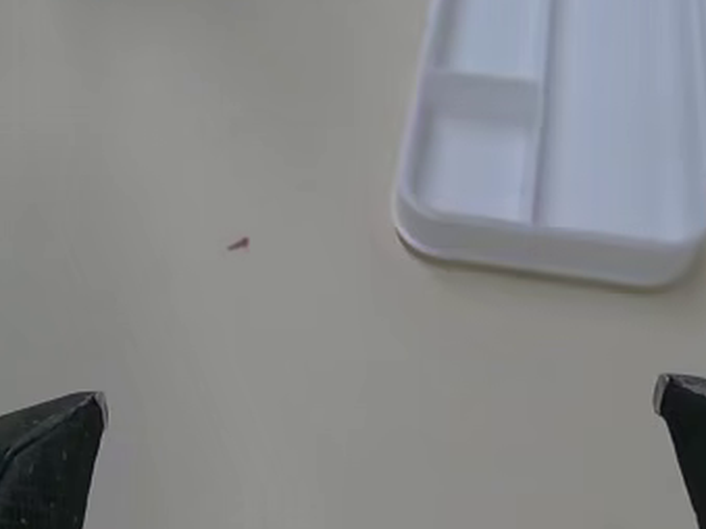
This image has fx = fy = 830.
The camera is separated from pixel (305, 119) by 28 cm.
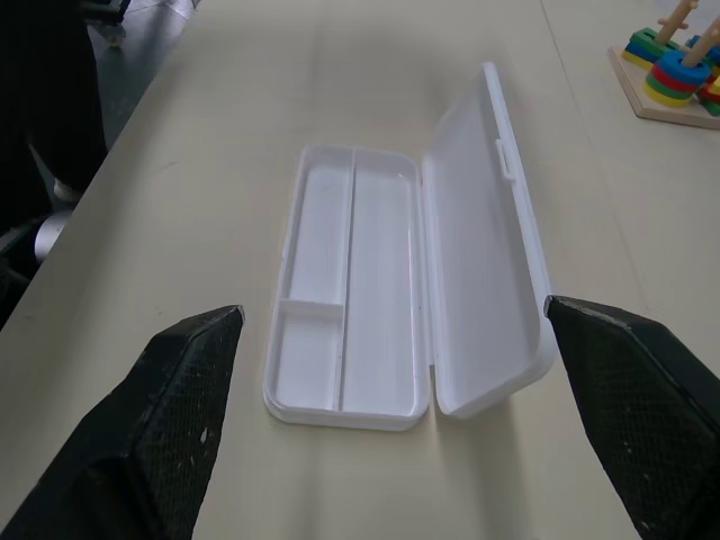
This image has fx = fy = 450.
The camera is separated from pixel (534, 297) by 17 cm.
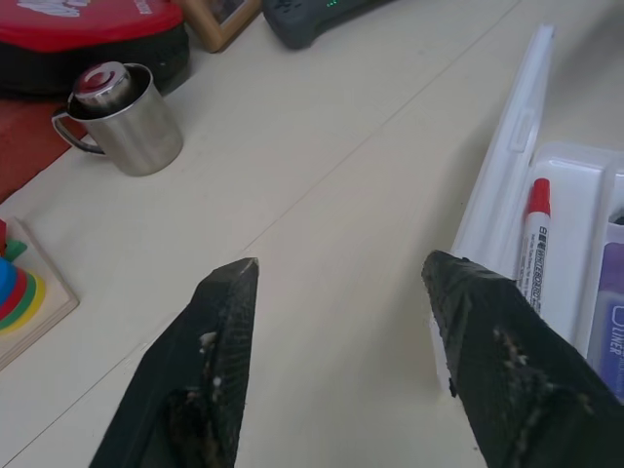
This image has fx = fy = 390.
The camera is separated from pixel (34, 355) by 28 cm.
